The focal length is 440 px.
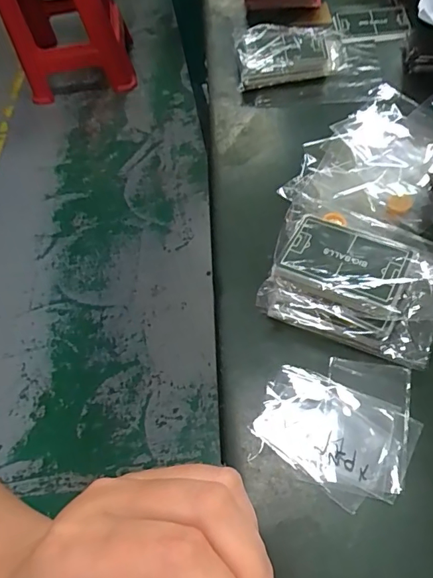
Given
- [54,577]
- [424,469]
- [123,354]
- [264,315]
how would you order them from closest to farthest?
[54,577], [424,469], [264,315], [123,354]

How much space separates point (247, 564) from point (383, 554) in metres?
0.146

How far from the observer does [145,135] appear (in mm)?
1807

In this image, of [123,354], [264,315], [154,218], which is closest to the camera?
[264,315]

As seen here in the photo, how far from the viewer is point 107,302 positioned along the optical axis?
1343mm

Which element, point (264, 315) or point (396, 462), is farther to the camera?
point (264, 315)

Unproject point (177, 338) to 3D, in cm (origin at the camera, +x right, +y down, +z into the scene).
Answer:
(-9.9, 14.5, 122.5)

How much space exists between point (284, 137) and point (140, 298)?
3.058 feet

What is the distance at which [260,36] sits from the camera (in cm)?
49.9

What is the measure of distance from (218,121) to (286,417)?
31.7 cm

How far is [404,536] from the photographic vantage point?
0.765 ft

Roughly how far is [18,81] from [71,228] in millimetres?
851

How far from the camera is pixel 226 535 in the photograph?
5.36 inches

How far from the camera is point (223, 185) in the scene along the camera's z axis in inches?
16.87

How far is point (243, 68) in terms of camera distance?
49.0 centimetres

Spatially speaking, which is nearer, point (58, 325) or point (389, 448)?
point (389, 448)

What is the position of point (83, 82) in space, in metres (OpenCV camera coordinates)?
(-0.506, -0.804, 2.003)

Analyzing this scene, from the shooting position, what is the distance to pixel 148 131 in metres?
1.815

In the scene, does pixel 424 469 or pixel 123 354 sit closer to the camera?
pixel 424 469

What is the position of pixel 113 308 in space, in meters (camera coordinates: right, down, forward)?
(-0.282, 0.067, 1.318)

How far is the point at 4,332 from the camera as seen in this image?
1344 millimetres

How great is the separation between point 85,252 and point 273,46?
113.1 centimetres

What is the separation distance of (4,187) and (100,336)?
0.822 meters
